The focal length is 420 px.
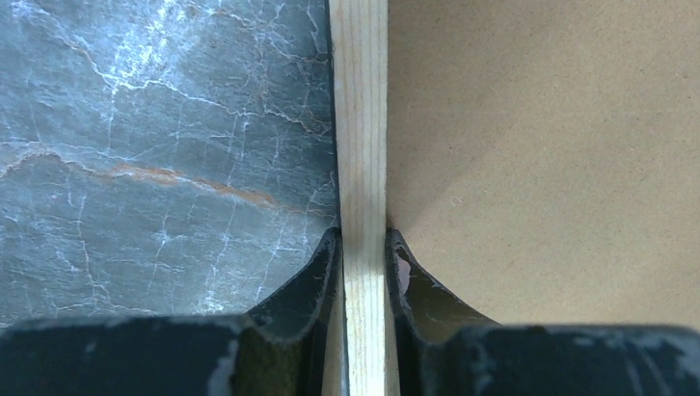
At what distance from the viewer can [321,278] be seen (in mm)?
99

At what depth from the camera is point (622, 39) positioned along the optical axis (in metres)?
0.132

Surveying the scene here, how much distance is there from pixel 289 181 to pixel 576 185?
111mm

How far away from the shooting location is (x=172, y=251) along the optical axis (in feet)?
0.510

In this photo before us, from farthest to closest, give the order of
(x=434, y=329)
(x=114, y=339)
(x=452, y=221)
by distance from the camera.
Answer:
1. (x=452, y=221)
2. (x=434, y=329)
3. (x=114, y=339)

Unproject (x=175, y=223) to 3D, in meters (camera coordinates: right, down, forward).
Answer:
(-0.061, 0.009, 0.150)

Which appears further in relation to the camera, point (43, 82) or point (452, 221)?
point (452, 221)

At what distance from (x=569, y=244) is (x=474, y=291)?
45 millimetres

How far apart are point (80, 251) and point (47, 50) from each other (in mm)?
70

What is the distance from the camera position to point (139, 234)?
15.0 centimetres

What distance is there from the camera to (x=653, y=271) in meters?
0.187

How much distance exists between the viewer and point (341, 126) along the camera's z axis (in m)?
0.135

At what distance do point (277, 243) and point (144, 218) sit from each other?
0.046 m

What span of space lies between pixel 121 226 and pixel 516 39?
14.7 cm

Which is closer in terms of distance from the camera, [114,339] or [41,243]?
[114,339]

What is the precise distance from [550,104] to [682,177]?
7.4 centimetres

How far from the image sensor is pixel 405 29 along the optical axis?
124mm

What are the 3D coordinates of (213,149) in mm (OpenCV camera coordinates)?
(-44, -16, 138)

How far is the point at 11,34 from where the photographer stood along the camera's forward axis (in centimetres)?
11.5

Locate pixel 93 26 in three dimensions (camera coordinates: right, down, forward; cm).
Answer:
(-7.0, -4.7, 11.6)

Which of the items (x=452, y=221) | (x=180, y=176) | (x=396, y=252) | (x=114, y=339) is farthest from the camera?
(x=452, y=221)

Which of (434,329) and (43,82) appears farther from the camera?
(43,82)

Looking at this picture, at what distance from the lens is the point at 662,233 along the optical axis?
0.176 meters
